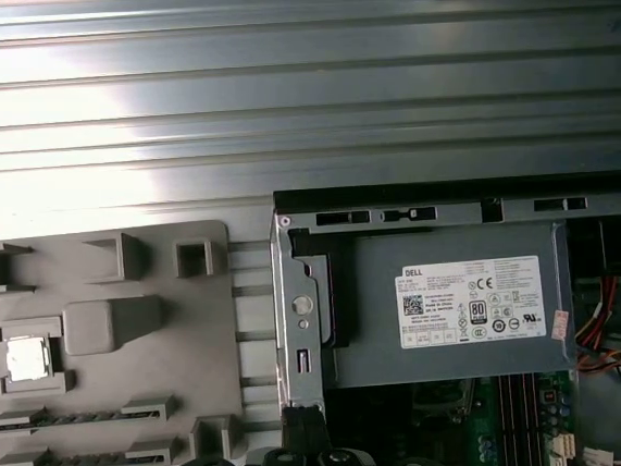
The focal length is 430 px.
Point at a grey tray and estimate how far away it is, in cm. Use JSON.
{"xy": [198, 357], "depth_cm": 37.3}
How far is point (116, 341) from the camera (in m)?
0.238
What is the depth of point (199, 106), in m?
0.388
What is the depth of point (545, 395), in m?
0.356
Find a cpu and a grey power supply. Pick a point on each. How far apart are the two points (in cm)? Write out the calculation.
Cpu: pixel (27, 359), depth: about 35.9 cm
Grey power supply: pixel (447, 315), depth: about 22.4 cm
Offset in the image plane: about 30.1 cm
Depth offset = 35.9 - 22.4 = 13.5 cm
Distance = sqrt(offset in the image plane^2 + depth offset^2) = sqrt(30.1^2 + 13.5^2) = 33.0 cm
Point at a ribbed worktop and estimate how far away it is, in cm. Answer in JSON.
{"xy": [252, 108], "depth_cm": 38.8}
